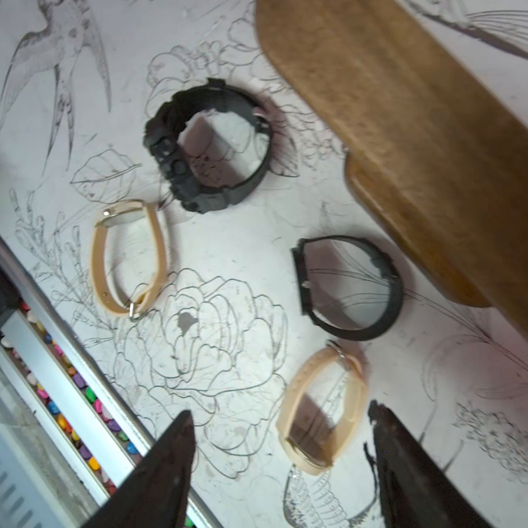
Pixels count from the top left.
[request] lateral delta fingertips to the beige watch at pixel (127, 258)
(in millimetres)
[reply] Probably 120 millimetres to the left.
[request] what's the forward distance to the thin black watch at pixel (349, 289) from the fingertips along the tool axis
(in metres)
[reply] 0.110 metres along the approach axis.
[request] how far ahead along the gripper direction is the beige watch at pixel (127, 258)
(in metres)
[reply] About 0.138 metres along the axis.
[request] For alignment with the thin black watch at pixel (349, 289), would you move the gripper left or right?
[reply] Right for the thin black watch at pixel (349, 289).
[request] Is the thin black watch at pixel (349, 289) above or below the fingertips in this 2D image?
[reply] In the 2D image, the thin black watch at pixel (349, 289) is above the fingertips.
